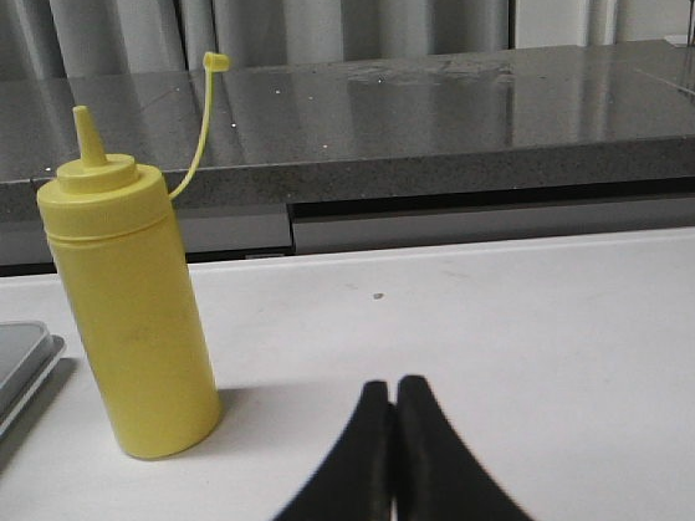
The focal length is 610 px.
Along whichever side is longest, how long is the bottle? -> 20.2 cm
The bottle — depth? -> 30.7 cm
